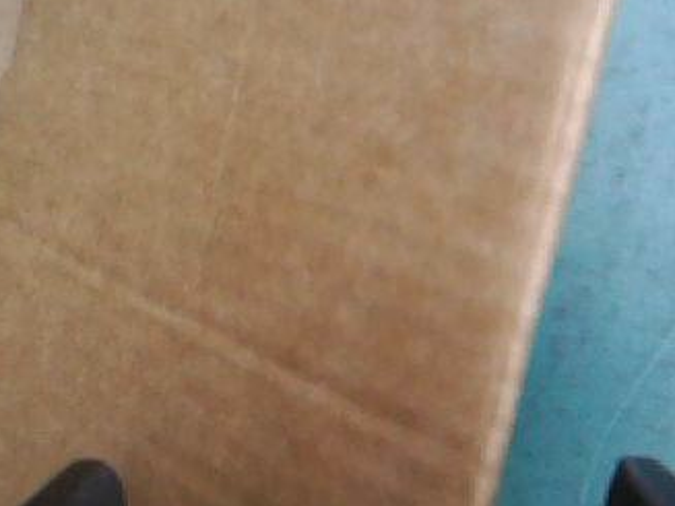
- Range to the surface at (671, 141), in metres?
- approx. 0.202m
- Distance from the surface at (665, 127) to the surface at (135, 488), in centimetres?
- approx. 12.6cm
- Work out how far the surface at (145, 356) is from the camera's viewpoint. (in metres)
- approx. 0.138m
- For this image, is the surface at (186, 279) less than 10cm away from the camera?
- no
